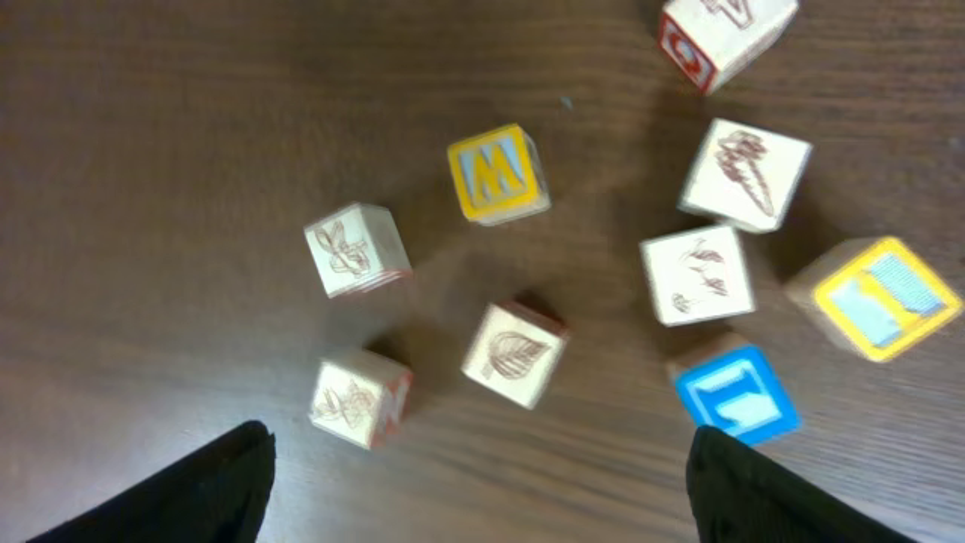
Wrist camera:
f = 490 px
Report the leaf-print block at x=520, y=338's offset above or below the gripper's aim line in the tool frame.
down: 3.1 cm
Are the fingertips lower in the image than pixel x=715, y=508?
no
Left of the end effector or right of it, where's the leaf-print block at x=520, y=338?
right
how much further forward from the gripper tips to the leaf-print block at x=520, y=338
8.8 cm
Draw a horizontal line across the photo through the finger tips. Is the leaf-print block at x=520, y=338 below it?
no
